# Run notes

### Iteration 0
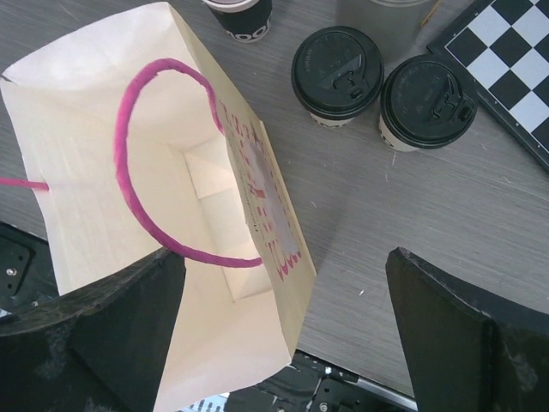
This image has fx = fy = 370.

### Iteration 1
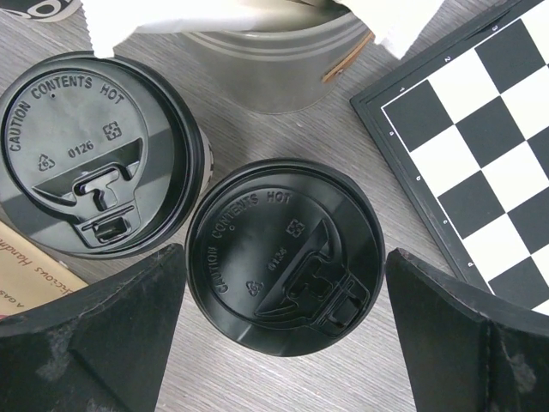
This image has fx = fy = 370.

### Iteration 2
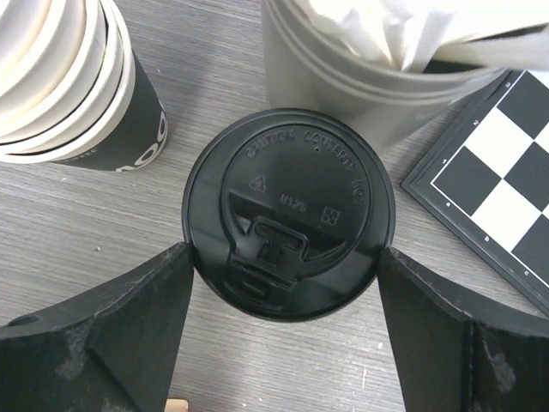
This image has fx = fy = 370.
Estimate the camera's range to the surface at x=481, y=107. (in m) approximately 0.250 meters
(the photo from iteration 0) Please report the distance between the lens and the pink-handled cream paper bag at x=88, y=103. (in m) approximately 0.276 meters
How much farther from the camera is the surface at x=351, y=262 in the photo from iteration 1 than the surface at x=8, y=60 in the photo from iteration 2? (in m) 0.043 meters
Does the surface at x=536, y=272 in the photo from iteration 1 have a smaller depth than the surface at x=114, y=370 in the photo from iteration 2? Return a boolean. false
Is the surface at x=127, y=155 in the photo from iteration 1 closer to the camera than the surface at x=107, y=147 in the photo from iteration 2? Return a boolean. true
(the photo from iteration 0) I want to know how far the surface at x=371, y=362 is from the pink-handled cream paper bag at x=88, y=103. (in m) approximately 0.412 meters
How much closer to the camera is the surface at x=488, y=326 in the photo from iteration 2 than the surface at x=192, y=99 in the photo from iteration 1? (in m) 0.198 meters
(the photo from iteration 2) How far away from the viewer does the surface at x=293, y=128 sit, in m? approximately 0.145 meters
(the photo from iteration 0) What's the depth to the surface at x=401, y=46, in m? approximately 0.418 meters
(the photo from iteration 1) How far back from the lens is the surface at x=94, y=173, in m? approximately 0.156 meters
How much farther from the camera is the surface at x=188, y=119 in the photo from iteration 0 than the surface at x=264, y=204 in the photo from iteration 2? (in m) 0.233 meters
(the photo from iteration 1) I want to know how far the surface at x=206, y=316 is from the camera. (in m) approximately 0.156 meters
